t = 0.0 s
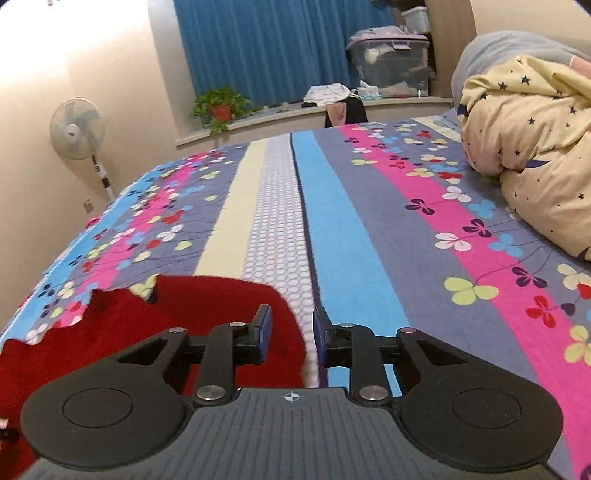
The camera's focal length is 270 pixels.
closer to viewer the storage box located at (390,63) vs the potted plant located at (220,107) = the storage box
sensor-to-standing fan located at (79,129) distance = 128.4 cm
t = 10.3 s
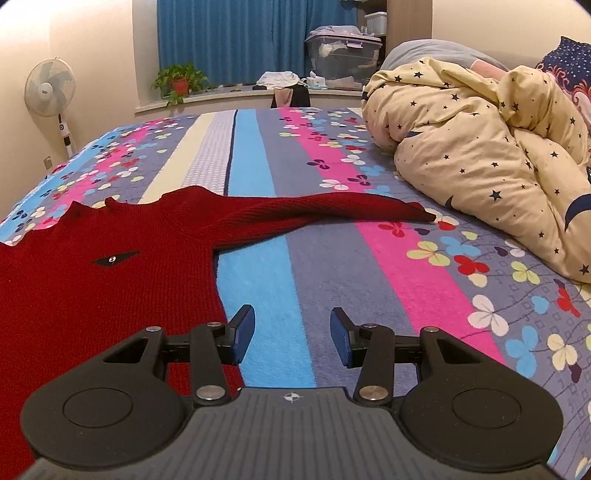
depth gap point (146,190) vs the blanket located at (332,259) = 18.9 cm
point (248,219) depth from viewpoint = 43.3 cm
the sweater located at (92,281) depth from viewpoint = 32.7 cm
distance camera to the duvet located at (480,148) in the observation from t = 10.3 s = 44.6 cm
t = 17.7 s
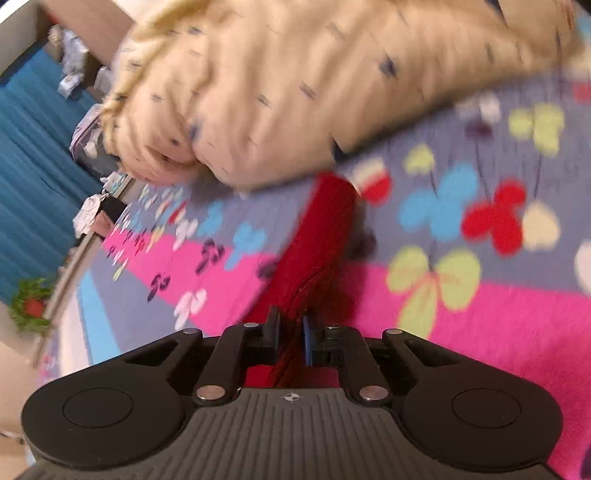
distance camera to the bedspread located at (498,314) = 12.9 cm
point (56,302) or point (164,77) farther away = point (56,302)
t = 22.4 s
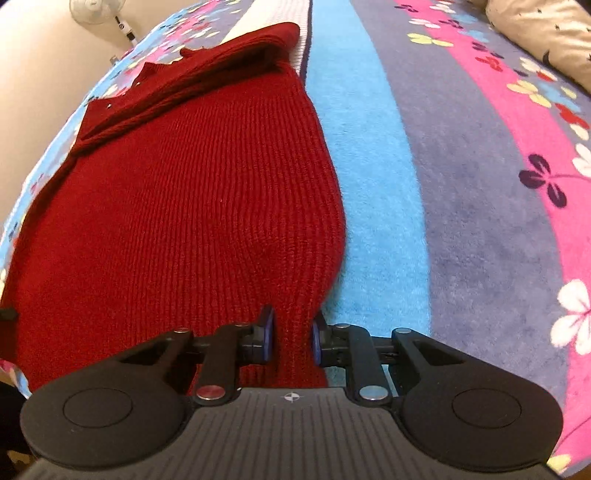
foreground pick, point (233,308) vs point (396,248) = point (233,308)
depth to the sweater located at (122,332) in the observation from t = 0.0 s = 30.8 cm
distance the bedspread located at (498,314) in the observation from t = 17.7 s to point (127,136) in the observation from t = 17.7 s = 49.1 cm
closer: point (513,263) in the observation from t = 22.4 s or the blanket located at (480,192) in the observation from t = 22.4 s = point (513,263) in the observation from t = 22.4 s
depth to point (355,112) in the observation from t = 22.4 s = 25.9 cm
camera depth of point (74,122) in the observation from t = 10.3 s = 148.3 cm
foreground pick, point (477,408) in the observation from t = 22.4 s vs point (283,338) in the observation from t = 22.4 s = point (477,408) in the observation from t = 22.4 s
